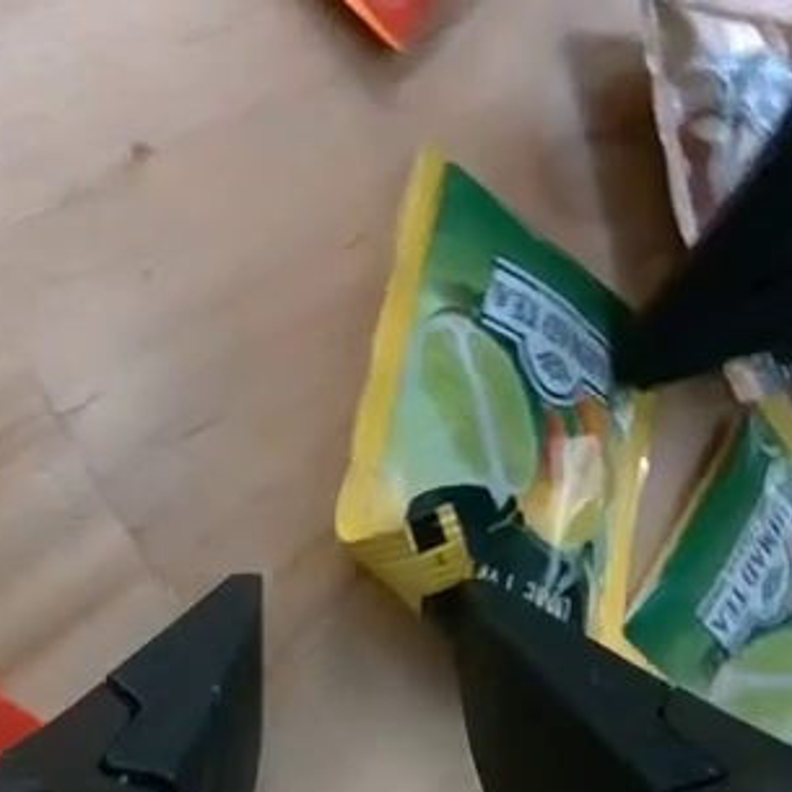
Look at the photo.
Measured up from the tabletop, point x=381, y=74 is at 0.0 inches.
